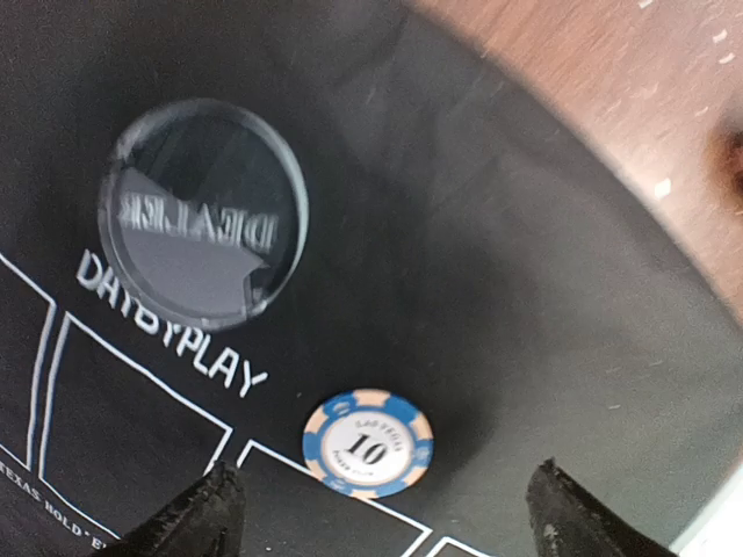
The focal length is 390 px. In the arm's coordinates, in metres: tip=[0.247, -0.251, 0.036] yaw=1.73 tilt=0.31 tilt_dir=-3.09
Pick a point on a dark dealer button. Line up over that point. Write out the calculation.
Dark dealer button: pixel (204, 211)
Where the gripper would land: (384, 453)
Offset right in the picture: about -0.050 m
Offset up in the picture: about 0.073 m
Picture right, in the arm's axes = (cos(yaw), sin(yaw)) = (cos(1.73), sin(1.73)) = (-0.159, 0.987)
Picture up, in the arm's axes = (-sin(yaw), cos(yaw)) = (-0.987, -0.159)
Move = offset right * picture right + offset up * picture up = -0.050 * (-0.159, 0.987) + 0.073 * (-0.987, -0.159) = (-0.064, -0.061) m
New position = tip + move = (0.247, -0.251) + (-0.064, -0.061) = (0.183, -0.312) m
Length of the move = sqrt((-0.064)^2 + (-0.061)^2) = 0.088 m
Lined up already (within 0.02 m)? 0.088 >= 0.02, so no
